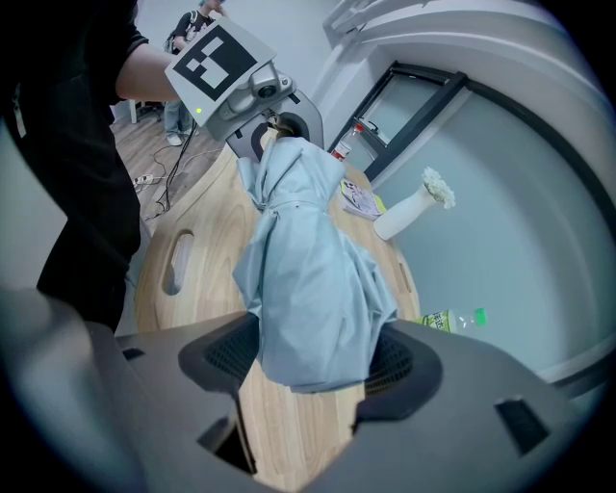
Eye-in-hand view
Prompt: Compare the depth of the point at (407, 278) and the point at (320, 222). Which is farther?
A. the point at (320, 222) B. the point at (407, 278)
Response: B. the point at (407, 278)

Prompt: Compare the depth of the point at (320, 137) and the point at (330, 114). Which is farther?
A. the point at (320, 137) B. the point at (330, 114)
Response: B. the point at (330, 114)

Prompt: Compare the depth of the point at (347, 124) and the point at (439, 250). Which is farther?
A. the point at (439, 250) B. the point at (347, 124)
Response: B. the point at (347, 124)

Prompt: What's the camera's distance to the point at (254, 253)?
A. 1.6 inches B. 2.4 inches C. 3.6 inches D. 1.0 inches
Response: C. 3.6 inches

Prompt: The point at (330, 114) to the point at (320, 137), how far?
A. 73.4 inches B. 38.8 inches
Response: A. 73.4 inches

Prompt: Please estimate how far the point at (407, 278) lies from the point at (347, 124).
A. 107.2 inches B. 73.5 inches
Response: B. 73.5 inches

